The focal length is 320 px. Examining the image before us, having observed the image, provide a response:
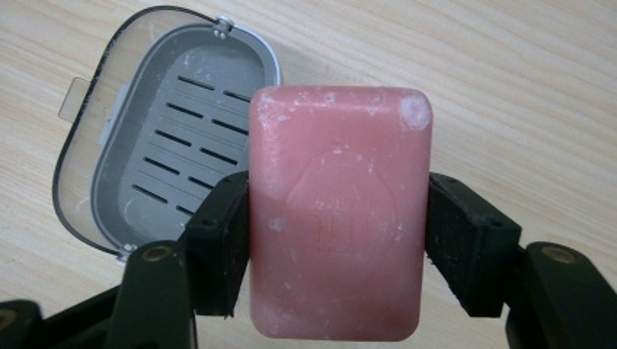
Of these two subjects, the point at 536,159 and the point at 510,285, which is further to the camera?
the point at 536,159

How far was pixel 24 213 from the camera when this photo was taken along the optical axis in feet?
0.654

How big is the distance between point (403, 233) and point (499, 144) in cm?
16.0

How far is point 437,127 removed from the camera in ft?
0.674

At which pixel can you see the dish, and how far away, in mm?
(175, 137), 169 mm

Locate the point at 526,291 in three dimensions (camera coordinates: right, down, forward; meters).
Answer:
(0.045, 0.024, 0.065)

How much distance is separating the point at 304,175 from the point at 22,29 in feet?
0.791

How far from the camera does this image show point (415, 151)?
0.273 ft

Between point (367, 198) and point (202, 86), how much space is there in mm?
123

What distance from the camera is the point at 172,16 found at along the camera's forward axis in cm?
16.2

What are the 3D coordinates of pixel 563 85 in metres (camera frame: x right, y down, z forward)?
(0.169, -0.059, 0.208)

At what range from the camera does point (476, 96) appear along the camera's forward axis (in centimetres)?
20.6

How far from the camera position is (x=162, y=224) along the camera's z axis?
16.4 centimetres

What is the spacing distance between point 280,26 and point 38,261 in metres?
0.215

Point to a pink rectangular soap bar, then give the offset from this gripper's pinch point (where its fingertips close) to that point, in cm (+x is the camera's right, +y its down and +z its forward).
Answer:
(338, 211), offset (-0.1, 0.3, -2.9)

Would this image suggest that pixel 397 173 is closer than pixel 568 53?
Yes

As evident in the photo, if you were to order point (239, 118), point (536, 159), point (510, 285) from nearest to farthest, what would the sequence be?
point (510, 285) → point (239, 118) → point (536, 159)

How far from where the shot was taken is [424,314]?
0.658 ft

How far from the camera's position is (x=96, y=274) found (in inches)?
7.82
